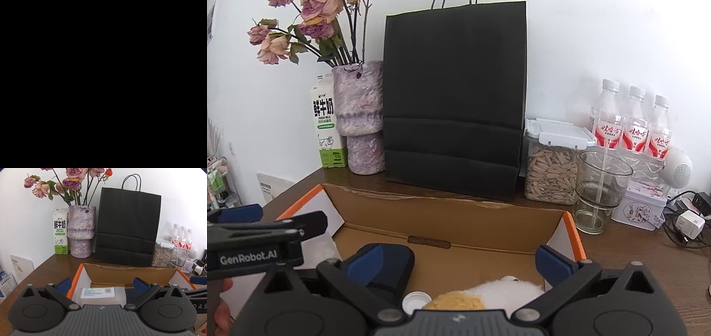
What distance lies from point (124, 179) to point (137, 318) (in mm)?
546

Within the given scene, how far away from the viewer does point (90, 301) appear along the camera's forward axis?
0.143m

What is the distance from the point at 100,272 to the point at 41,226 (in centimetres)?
53.6

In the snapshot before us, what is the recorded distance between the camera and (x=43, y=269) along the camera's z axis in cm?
33.7

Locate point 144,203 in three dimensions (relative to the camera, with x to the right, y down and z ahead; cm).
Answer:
(16.9, -20.6, 32.2)

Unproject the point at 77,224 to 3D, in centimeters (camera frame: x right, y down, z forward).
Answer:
(-10.6, -12.6, 37.7)

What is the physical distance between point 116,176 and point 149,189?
0.186 meters

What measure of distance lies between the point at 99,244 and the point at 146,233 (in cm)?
20.6

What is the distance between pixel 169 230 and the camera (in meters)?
0.445

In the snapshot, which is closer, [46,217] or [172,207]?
[172,207]

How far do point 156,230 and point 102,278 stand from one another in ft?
0.940

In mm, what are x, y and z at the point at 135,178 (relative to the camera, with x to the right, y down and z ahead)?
(159, -366, 337)

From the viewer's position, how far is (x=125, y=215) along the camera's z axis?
1.171 feet

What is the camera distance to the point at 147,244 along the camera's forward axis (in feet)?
1.243

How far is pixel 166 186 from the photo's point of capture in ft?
1.135

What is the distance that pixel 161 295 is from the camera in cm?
7.9

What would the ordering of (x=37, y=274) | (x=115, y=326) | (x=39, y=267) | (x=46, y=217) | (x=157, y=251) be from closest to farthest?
(x=115, y=326)
(x=37, y=274)
(x=39, y=267)
(x=157, y=251)
(x=46, y=217)

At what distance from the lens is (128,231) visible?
0.378m

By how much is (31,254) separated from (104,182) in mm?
737

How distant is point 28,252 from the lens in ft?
2.088

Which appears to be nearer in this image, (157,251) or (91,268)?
(91,268)

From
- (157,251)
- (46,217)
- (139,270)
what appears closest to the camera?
(139,270)
